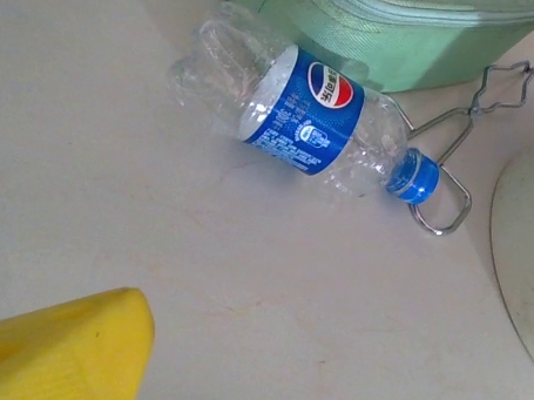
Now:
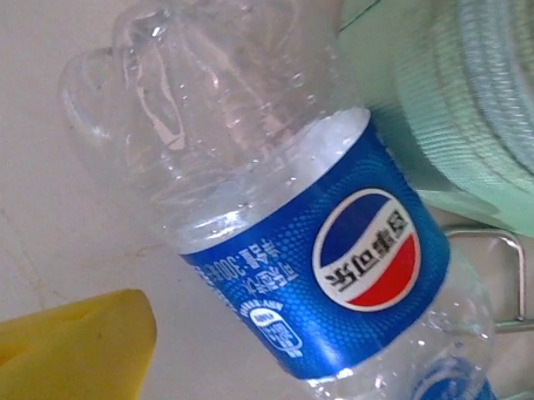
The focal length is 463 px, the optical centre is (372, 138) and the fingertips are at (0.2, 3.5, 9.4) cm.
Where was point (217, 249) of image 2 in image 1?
[275, 108]
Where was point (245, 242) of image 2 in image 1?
[284, 98]
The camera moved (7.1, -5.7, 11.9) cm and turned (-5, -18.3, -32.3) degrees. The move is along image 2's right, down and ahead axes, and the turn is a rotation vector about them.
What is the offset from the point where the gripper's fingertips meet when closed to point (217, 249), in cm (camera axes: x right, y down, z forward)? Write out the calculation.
Match in image 1: (275, 108)
Lens distortion: small
With the camera's turn undone = (275, 108) rotated by (5, 18.3, 32.3) degrees = (459, 63)
Disparity in x = 459 - 217 = 242 px
Pixels from centre = 459 - 372 = 87 px
Depth = (focal length × move right - pixels from centre × move ahead) / disparity = (463 × 7.1 - 87 × 11.9) / 242 = (3287.3 - 1035.3) / 242 = 2252 / 242 = 9.3 cm
Right of the camera = (x - centre x) × depth / focal length = (217 - 372) × 9.3 / 463 = -3.1 cm
Down from the camera = (y - centre y) × depth / focal length = (249 - 138) × 9.3 / 463 = 2.2 cm
Offset = (right, down, depth) - fingertips = (-3.1, 2.2, 9.3) - (0.2, 3.5, 9.4) = (-3.3, -1.3, -0.1) cm
Between the fingers? maybe
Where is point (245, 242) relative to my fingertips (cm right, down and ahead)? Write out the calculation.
Match in image 1: (284, 98)
Lens distortion: small
With the camera's turn undone = (284, 98) rotated by (5, 18.3, 32.3) degrees = (472, 58)
Disparity in x = 472 - 245 = 227 px
Pixels from centre = 472 - 372 = 100 px
Depth = (focal length × move right - pixels from centre × move ahead) / disparity = (463 × 7.1 - 100 × 11.9) / 227 = (3287.3 - 1190) / 227 = 2097.3 / 227 = 9.2 cm
Right of the camera = (x - centre x) × depth / focal length = (245 - 372) × 9.2 / 463 = -2.5 cm
Down from the camera = (y - centre y) × depth / focal length = (242 - 138) × 9.2 / 463 = 2.1 cm
Offset = (right, down, depth) - fingertips = (-2.5, 2.1, 9.2) - (0.2, 3.5, 9.4) = (-2.7, -1.4, -0.2) cm
Between the fingers? maybe
